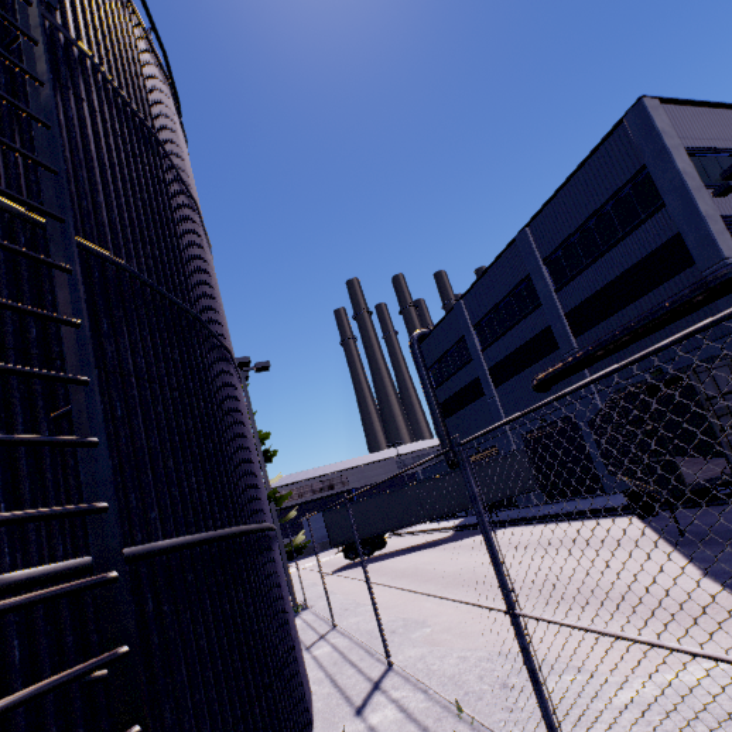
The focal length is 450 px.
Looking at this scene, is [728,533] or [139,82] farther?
[728,533]

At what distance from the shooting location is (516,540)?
17837 mm

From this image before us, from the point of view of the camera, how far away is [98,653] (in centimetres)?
329

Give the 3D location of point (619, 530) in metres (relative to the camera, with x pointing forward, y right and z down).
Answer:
(13.70, 8.09, 5.27)

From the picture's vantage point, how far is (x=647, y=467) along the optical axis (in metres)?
9.04

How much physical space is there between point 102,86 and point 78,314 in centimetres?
416

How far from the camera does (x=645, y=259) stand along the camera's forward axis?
63.3 ft

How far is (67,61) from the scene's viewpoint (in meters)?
5.79

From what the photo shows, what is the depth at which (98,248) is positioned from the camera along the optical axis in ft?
16.5

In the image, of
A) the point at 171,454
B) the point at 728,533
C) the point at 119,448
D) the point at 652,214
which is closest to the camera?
the point at 119,448

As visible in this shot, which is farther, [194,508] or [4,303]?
[194,508]

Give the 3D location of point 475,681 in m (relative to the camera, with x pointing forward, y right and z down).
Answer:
(6.11, 1.58, 4.55)

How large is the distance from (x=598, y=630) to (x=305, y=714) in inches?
199

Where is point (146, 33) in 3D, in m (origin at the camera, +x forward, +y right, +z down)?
(9.05, -4.04, -6.10)

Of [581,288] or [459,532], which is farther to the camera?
[459,532]

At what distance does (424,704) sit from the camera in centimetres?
590

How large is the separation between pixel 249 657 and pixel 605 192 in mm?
22871

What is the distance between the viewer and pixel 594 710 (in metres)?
4.55

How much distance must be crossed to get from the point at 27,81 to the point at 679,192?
66.8 feet

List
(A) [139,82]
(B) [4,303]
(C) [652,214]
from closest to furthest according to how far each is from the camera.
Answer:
(B) [4,303] < (A) [139,82] < (C) [652,214]

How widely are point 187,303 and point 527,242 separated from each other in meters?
23.0

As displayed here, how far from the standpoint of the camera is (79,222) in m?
4.91

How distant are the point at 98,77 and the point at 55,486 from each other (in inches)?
219
